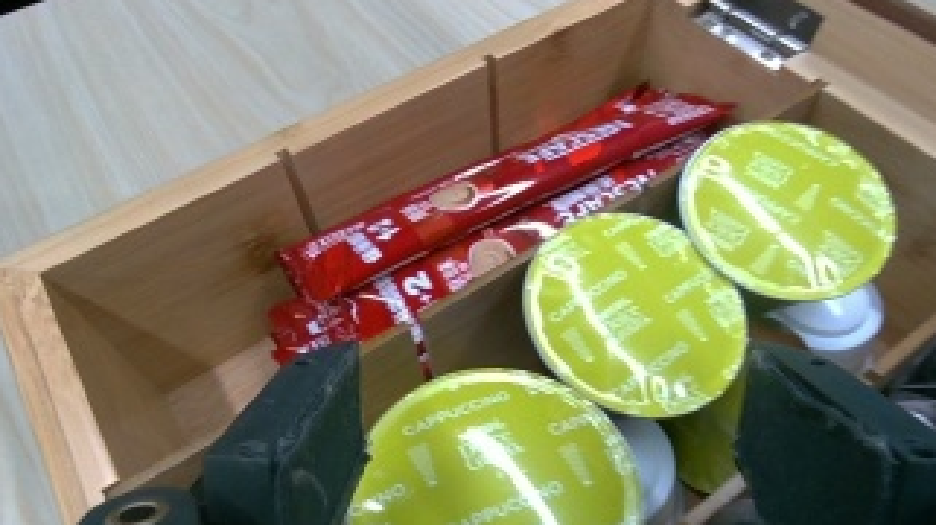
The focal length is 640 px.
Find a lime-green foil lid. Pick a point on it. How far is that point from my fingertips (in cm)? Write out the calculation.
Where the fingertips would meet: at (544, 377), depth ~ 11.2 cm
Lime-green foil lid: at (785, 196), depth ~ 15.8 cm
Forward = object depth - fingertip depth = 15.8 - 11.2 = 4.6 cm
Right of the fingertips ~ 6.4 cm
Down from the fingertips ~ -4.3 cm
Distance = sqrt(forward**2 + right**2 + down**2) = sqrt(4.6**2 + 6.4**2 + (-4.3)**2) = 9.0 cm
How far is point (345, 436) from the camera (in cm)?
8.7
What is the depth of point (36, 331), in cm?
14.7
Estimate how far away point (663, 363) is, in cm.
14.0
